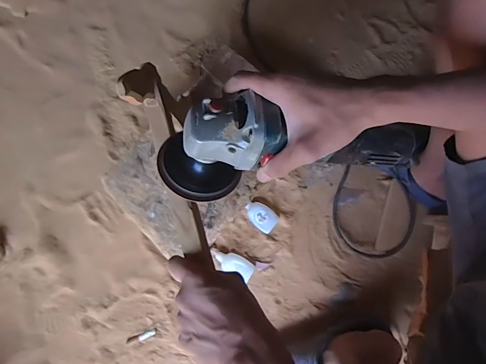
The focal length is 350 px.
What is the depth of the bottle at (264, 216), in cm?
70.3
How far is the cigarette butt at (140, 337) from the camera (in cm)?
66.7
